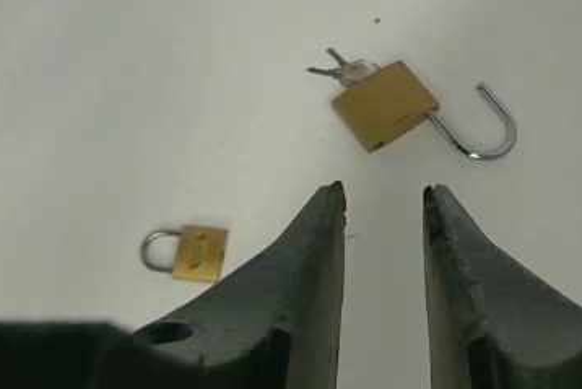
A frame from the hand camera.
Would a block dropped immediately to the image-left of the silver key at (351, 70) crowd the space between the silver key at (351, 70) and the brass padlock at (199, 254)?
Yes.
Scanning the photo from the right edge inward, does the brass padlock show up earlier than the silver key at (351, 70)?
No.
